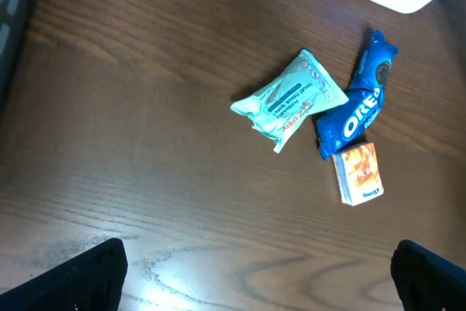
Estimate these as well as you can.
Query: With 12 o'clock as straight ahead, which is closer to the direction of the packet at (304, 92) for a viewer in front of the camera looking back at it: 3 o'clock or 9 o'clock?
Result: 9 o'clock
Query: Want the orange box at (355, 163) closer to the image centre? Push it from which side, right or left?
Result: right
